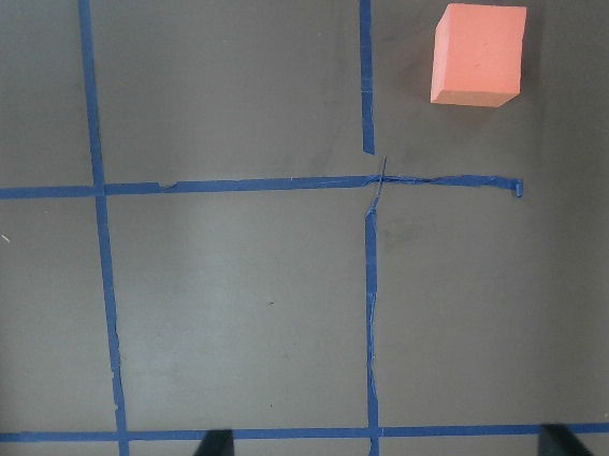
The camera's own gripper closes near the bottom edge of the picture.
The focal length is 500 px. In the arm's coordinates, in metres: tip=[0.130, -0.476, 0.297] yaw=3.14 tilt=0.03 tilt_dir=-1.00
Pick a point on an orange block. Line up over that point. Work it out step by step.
Orange block: at (478, 38)
Spot straight below the gripper: (367, 295)
Gap right in the image ≈ 0.087 m
Gap up in the image ≈ 0.204 m
Image right, in the arm's axes = (cos(yaw), sin(yaw)) = (cos(3.14), sin(3.14)) = (-1.000, 0.002)
Image up, in the arm's axes = (-sin(yaw), cos(yaw)) = (-0.002, -1.000)
Move = gap right * image right + gap up * image up = 0.087 * (-1.000, 0.002) + 0.204 * (-0.002, -1.000) = (-0.087, -0.204) m
Target = tip + move = (0.130, -0.476) + (-0.087, -0.204) = (0.043, -0.680) m
Distance to move = sqrt((-0.087)^2 + (-0.204)^2) = 0.222 m
Already lined up (within 0.02 m)? 0.222 >= 0.02, so no
